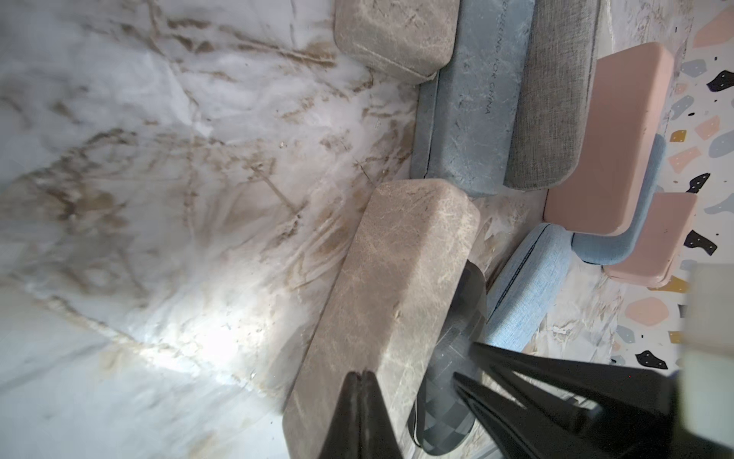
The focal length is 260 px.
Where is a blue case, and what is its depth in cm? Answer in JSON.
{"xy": [467, 102], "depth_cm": 15.8}
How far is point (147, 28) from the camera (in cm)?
10.5
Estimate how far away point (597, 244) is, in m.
0.32
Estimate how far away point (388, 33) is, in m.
0.13
